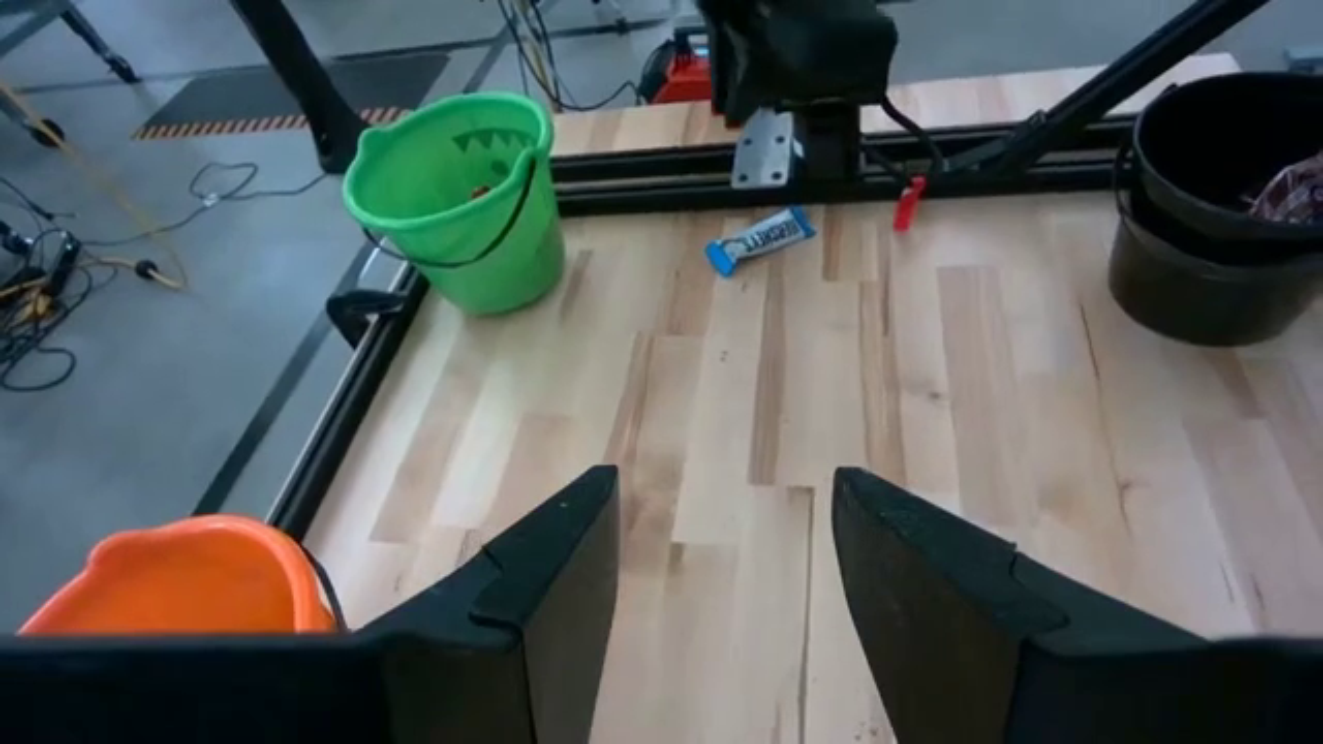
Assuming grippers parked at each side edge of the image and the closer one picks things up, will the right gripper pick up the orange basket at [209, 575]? no
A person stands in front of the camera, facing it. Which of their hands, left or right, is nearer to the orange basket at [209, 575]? right
